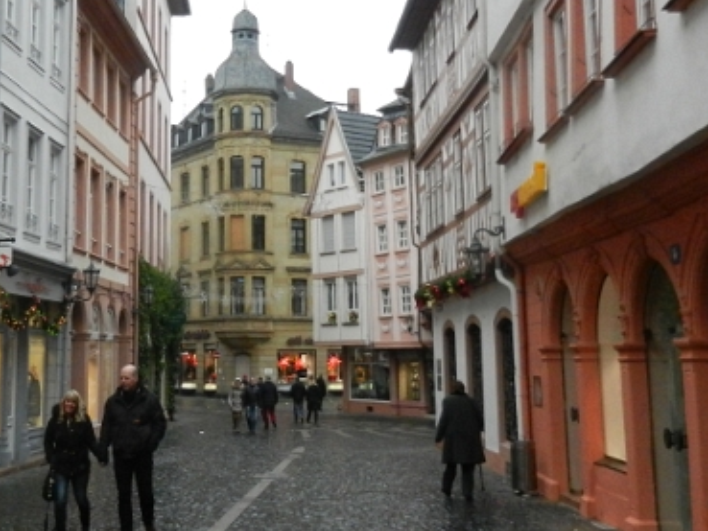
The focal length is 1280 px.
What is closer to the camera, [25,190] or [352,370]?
[25,190]

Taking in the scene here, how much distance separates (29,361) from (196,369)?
50392mm

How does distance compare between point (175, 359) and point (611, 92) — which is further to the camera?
point (175, 359)

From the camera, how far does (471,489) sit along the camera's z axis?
1763 cm

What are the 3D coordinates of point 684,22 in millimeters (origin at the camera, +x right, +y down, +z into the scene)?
(2596, -1939, 10393)

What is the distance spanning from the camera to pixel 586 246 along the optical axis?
50.7 ft

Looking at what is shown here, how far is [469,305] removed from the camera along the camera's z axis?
86.6 feet

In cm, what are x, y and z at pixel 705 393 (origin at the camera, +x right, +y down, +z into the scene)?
(302, 110, 1170)

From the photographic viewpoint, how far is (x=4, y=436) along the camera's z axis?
22.0 metres

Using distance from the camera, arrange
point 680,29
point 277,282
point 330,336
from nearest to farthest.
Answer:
point 680,29 < point 330,336 < point 277,282

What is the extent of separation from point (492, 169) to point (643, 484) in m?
8.54

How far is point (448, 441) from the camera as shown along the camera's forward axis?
58.6 feet

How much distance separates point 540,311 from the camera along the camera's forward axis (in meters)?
18.7

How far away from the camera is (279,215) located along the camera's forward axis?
7189 cm

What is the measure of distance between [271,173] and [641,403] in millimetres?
59088

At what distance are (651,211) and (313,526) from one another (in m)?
5.23

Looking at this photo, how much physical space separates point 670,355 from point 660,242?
4.33ft

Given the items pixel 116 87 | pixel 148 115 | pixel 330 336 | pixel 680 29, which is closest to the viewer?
pixel 680 29

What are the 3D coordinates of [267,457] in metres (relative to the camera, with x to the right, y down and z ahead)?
(-1.80, 3.93, 26.70)

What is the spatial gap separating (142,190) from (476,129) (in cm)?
1687

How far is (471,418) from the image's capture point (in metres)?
17.9

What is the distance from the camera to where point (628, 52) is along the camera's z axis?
11.9m

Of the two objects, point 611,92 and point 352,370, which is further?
point 352,370
